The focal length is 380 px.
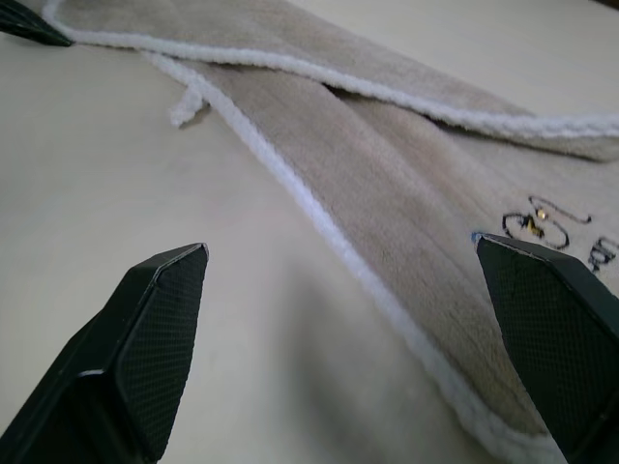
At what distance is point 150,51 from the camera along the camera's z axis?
0.26m

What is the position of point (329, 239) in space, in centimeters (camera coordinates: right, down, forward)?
(1.1, 0.3, 17.6)

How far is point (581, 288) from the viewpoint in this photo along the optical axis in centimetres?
6.6

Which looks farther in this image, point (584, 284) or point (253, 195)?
point (253, 195)

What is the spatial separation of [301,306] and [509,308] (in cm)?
8.7

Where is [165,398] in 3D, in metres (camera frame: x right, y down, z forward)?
(-0.026, 0.032, 0.072)

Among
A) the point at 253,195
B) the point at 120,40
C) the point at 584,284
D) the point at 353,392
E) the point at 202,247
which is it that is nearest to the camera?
the point at 584,284

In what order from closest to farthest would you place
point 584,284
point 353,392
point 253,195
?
point 584,284
point 353,392
point 253,195

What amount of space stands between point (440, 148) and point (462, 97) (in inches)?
2.25

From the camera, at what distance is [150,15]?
292 mm

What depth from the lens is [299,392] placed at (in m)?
0.14

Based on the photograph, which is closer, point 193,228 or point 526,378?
point 526,378

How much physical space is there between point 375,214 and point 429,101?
0.321 feet

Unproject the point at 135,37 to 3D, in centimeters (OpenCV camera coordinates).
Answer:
(-11.7, -13.6, 26.3)

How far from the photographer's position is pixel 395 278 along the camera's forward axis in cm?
16.4

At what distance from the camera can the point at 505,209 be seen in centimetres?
19.0

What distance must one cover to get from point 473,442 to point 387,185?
0.12 m

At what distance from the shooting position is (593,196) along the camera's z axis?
199mm

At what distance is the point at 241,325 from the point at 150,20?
257 mm

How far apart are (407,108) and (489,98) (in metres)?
0.06

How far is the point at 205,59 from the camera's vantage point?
0.836 feet

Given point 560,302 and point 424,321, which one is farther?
point 424,321

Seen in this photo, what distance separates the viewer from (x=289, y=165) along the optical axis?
0.20m
